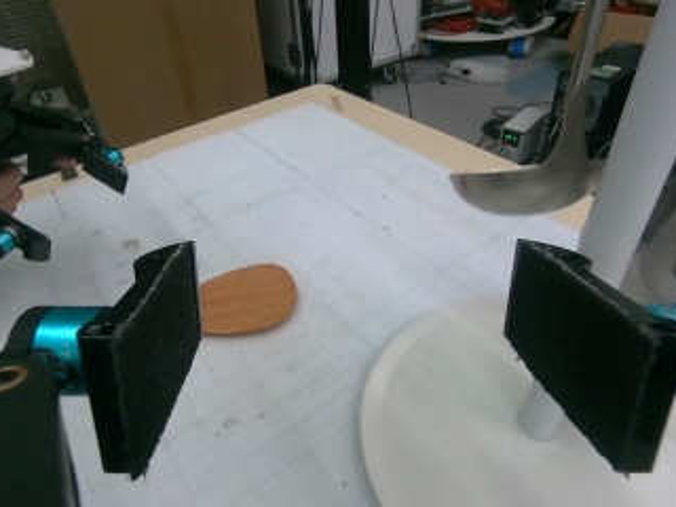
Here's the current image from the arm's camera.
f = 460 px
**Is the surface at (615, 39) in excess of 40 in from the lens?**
Yes

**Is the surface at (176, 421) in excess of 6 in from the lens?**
Yes

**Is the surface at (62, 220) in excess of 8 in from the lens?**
Yes

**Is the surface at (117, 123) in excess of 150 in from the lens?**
No

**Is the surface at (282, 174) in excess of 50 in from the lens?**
No

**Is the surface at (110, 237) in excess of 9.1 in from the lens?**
Yes

